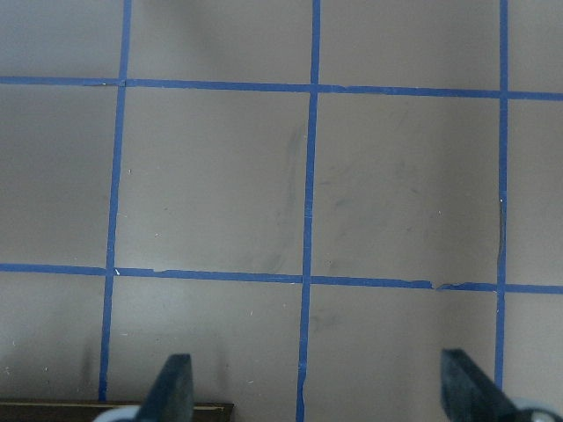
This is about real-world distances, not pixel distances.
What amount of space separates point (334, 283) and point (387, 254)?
0.244 ft

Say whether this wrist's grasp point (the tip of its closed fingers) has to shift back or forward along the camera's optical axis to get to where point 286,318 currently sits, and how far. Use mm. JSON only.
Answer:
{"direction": "forward", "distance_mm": 342}

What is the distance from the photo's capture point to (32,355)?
50.5 cm

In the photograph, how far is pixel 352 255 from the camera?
1.655 ft

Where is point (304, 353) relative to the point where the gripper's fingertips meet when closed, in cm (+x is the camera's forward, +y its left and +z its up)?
(34.0, -1.5, -11.5)

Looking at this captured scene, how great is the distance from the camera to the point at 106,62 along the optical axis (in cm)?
51.8

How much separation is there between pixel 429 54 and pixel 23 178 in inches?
21.07

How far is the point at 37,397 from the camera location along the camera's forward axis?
0.502 meters

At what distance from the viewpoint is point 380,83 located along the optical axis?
0.513 m

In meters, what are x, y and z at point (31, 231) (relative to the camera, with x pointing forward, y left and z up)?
(0.511, 0.315, -0.024)

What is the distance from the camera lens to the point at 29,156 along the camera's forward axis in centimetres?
51.5

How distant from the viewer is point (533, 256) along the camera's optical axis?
50.1cm

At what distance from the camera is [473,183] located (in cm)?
50.6

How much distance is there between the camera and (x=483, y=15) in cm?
51.4

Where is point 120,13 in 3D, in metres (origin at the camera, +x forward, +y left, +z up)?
(0.520, 0.208, 0.255)

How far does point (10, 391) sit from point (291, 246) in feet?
1.285

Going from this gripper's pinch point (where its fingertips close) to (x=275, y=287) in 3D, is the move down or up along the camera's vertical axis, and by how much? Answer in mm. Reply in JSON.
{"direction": "down", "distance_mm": 35}

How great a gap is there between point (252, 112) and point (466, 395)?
1.444ft

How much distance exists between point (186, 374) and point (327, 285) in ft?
1.236

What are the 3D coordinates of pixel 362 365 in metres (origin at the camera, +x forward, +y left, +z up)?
(0.499, -0.098, -0.186)

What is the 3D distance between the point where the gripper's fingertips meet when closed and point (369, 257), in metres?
0.357

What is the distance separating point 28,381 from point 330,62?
0.547 m
